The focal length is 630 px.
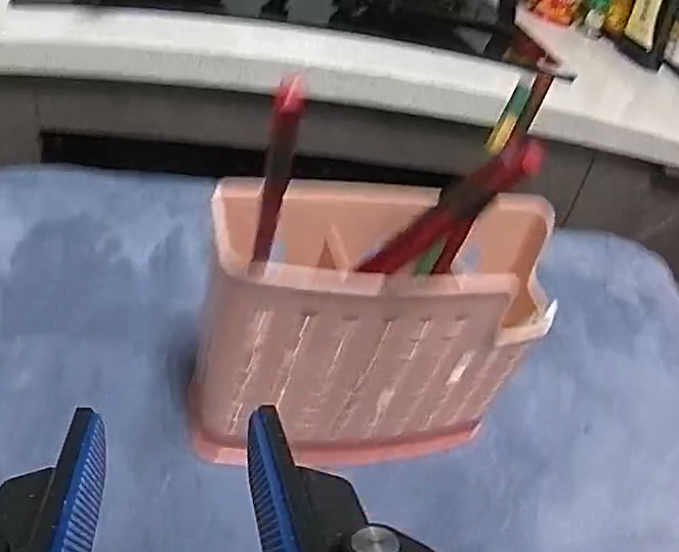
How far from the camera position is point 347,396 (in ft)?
1.058

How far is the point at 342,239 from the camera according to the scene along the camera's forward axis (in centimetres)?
32.9

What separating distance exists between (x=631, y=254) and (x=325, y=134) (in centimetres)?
37.3

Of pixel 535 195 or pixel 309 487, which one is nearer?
pixel 309 487

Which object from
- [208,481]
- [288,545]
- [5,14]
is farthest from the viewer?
[5,14]

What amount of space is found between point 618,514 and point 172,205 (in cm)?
41.6

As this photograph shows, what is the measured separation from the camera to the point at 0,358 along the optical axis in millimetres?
349

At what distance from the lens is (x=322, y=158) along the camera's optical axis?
29.48 inches

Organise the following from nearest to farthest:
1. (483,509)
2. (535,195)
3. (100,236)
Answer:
(483,509) → (100,236) → (535,195)

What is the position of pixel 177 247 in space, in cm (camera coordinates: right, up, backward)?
(-12.2, 2.2, -46.5)

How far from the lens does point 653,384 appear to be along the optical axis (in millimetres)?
484

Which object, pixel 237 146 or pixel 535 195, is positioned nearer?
pixel 237 146

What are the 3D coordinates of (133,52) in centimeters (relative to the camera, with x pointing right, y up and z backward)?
(-20.8, 23.6, -60.7)

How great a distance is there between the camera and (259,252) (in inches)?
9.70

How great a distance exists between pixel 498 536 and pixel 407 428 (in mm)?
90

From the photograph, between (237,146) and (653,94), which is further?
(653,94)

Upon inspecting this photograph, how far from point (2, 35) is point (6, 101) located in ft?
0.280

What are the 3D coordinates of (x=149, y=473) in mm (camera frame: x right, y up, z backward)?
(-101, -111, -326)

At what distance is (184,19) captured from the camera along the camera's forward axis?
679mm

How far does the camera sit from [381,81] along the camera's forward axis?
0.679 metres

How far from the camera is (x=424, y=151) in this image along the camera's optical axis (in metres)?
0.760

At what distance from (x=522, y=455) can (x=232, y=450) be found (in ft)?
0.637

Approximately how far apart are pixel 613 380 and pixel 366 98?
0.400 meters
